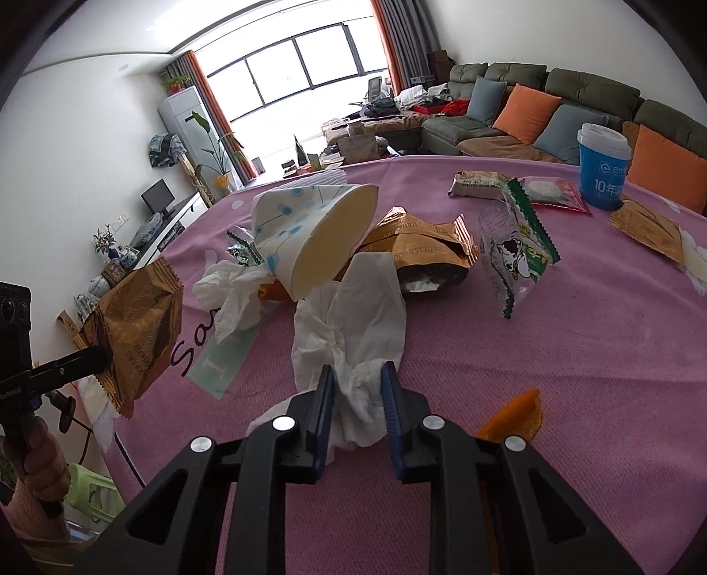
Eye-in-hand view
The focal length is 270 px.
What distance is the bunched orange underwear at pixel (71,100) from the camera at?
This photo doesn't show any bunched orange underwear.
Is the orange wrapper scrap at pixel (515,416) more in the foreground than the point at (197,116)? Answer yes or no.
yes
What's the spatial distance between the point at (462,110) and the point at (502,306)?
approx. 234.3cm
